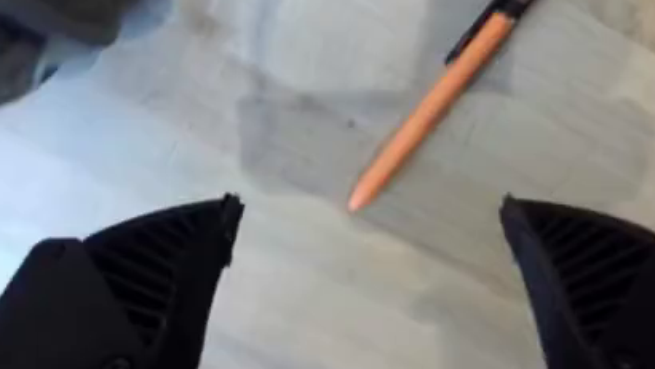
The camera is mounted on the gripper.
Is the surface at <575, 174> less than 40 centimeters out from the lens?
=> yep
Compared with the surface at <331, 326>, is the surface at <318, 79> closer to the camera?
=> yep
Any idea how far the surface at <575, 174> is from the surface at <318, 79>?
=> 13.0 centimeters
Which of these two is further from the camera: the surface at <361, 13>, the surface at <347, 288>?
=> the surface at <347, 288>
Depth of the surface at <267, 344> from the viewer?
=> 33.5 centimeters
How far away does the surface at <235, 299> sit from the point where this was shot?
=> 32.5 centimeters
